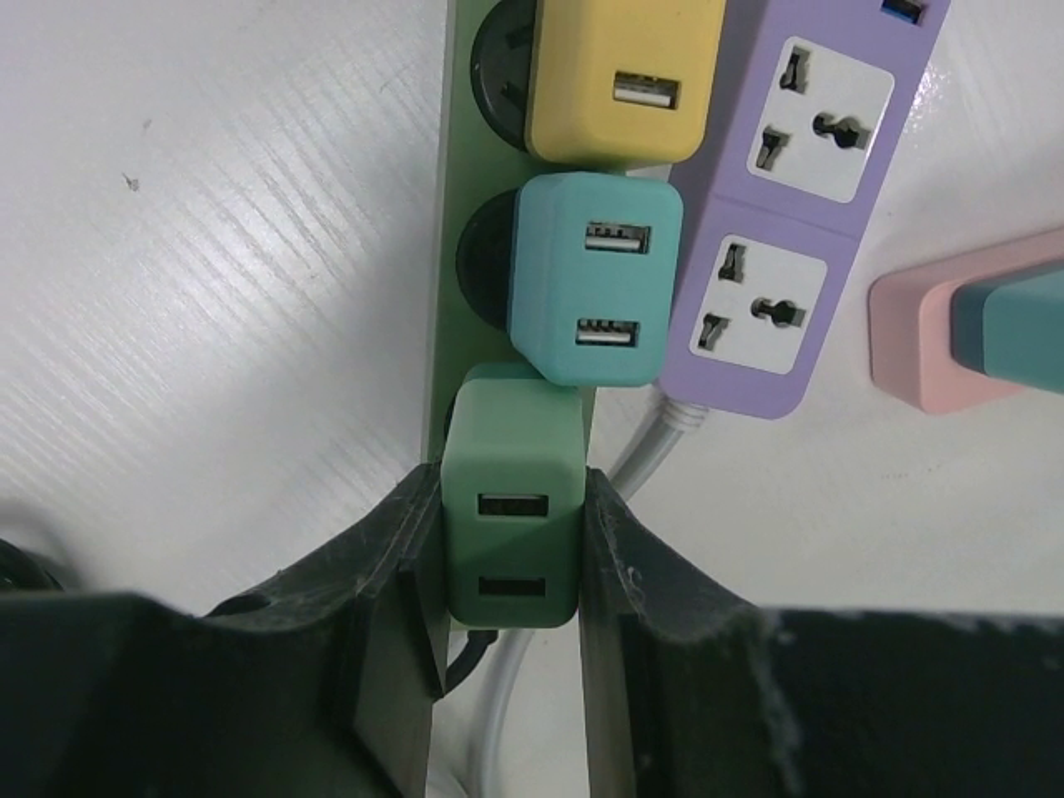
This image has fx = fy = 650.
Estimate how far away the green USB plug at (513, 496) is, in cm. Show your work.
True size ≈ 2.5 cm
Edge pixels: (443, 496), (582, 496)
Size in the image = 582 - 443 = 139 px
Distance = focal length * true size / size in the image = 650 * 2.5 / 139 = 11.7 cm
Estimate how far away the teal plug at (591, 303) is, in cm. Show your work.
True size ≈ 3.9 cm
Edge pixels: (584, 385), (603, 175)
Size in the image = sqrt((603 - 584)^2 + (385 - 175)^2) = 211 px
Distance = focal length * true size / size in the image = 650 * 3.9 / 211 = 12.0 cm
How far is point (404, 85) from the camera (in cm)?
17.3
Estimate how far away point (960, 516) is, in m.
0.26
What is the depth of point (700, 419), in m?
0.20
